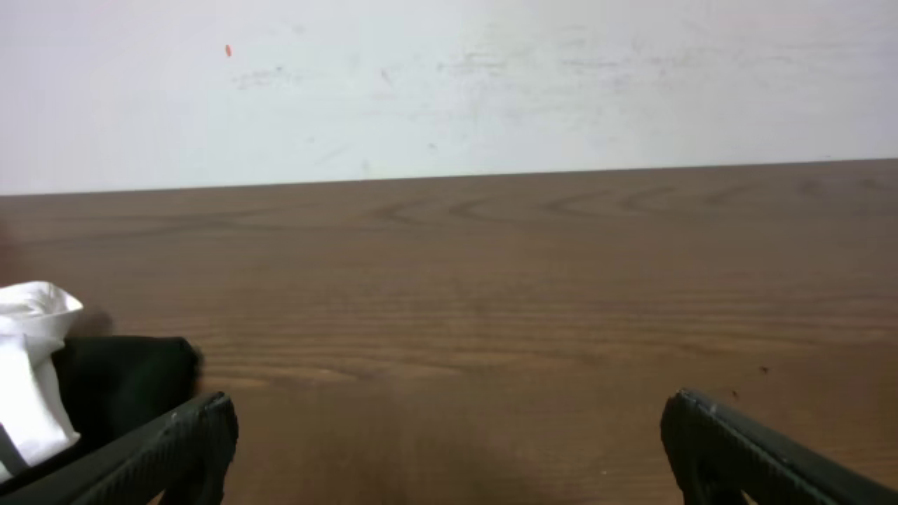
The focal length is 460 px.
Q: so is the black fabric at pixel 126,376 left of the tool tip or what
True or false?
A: true
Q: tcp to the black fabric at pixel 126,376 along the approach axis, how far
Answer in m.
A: 0.141 metres
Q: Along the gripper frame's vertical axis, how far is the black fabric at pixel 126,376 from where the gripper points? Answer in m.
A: 0.115 metres down
